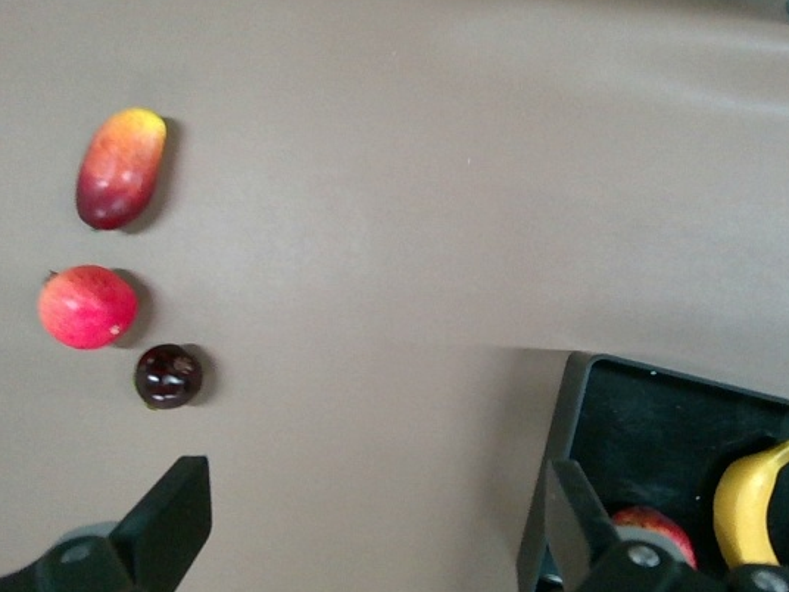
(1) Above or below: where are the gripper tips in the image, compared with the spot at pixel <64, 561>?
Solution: In the image, the gripper tips are above the spot at pixel <64, 561>.
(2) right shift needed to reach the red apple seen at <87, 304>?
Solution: No
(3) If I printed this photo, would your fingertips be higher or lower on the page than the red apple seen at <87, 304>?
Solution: The fingertips are lower in the photo.
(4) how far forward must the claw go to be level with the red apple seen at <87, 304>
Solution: Around 13.5 in to go.
